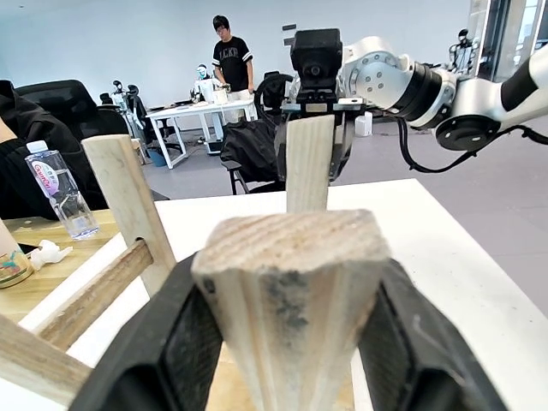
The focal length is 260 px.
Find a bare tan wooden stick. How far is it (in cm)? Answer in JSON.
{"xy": [116, 169], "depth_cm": 16.0}
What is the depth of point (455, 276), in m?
0.348
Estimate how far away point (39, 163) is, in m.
0.499
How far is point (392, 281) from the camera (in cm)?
6.4
